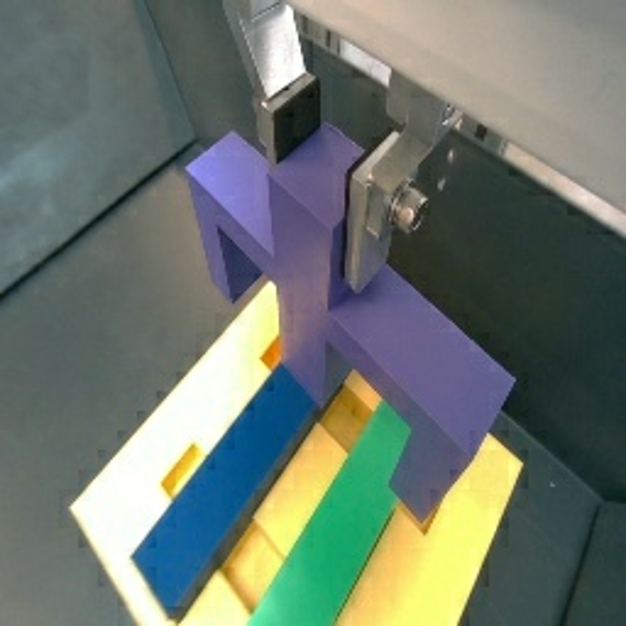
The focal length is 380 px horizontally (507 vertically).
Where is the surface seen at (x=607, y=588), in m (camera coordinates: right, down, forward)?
(0.217, 0.149, 0.273)

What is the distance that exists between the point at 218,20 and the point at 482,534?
1.319 ft

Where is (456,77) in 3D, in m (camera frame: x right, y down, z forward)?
(0.027, -0.032, 0.068)

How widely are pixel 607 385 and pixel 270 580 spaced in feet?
0.88

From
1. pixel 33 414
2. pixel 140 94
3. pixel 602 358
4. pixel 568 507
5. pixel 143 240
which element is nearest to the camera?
pixel 602 358

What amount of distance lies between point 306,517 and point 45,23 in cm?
48.1

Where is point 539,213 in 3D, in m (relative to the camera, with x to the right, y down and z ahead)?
(0.160, -0.051, 0.260)

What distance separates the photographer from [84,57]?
1.443 feet

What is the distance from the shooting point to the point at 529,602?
0.29m

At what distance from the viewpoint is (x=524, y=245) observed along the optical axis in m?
0.28

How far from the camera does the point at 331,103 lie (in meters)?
0.35

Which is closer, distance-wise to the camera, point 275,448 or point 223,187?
point 223,187

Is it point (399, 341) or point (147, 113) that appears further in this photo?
point (147, 113)

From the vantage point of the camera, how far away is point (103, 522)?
25.7cm

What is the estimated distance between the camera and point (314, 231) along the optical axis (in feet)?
0.42

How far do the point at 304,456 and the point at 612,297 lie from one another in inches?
8.82

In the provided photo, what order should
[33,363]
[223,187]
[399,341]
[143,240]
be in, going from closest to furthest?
[399,341]
[223,187]
[33,363]
[143,240]

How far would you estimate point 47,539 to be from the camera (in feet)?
0.99

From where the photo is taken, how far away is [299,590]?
21.7 cm

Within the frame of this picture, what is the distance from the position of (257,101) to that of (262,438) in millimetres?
173

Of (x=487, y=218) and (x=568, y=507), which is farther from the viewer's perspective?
(x=568, y=507)

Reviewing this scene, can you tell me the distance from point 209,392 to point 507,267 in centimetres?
24.5

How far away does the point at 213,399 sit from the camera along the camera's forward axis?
29.7 centimetres
